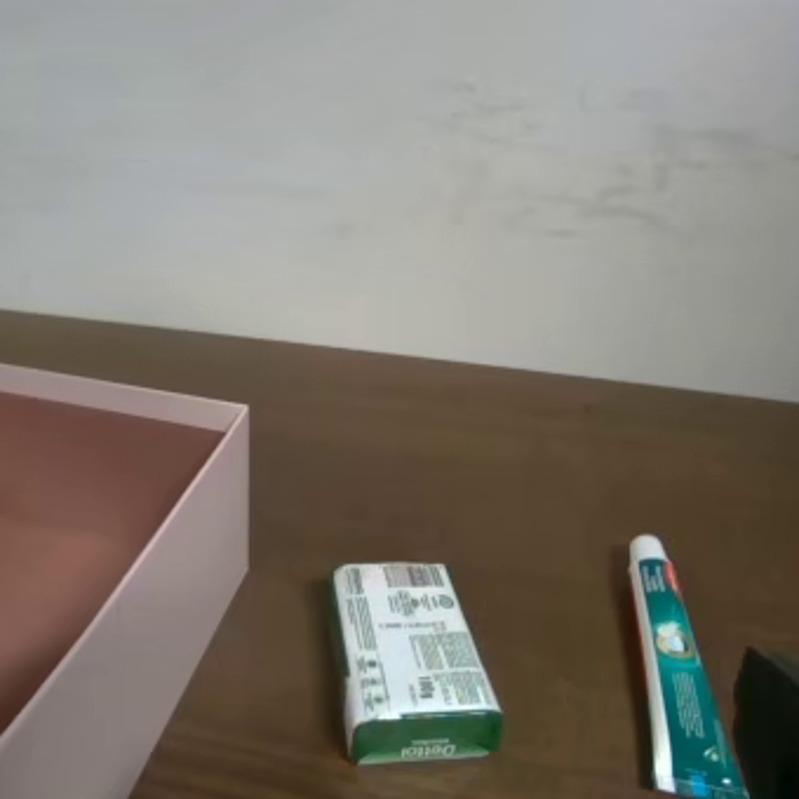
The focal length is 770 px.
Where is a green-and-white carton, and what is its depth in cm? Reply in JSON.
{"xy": [419, 696], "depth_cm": 28.1}
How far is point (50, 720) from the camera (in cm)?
20.7
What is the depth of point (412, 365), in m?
0.621
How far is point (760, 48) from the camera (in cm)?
49.7
